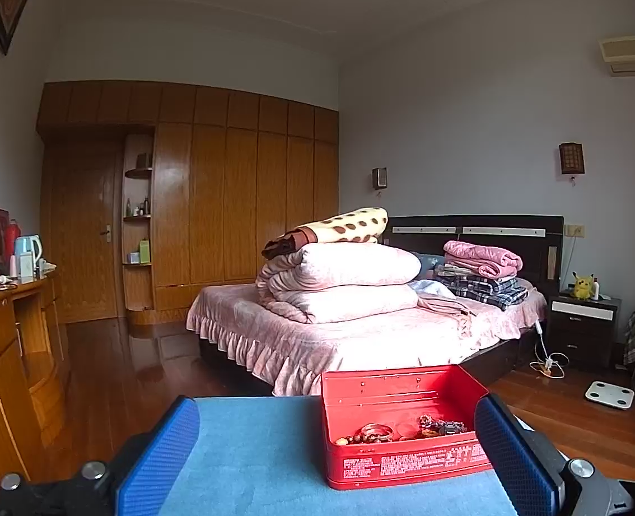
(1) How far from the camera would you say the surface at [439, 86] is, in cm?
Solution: 304.4cm
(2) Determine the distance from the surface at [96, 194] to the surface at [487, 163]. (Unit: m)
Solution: 3.961m
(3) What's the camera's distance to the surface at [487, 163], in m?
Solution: 2.676m
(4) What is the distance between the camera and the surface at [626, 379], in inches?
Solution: 54.7in
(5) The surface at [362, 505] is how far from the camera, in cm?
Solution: 30.8cm
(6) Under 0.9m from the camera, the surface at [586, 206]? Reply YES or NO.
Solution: NO
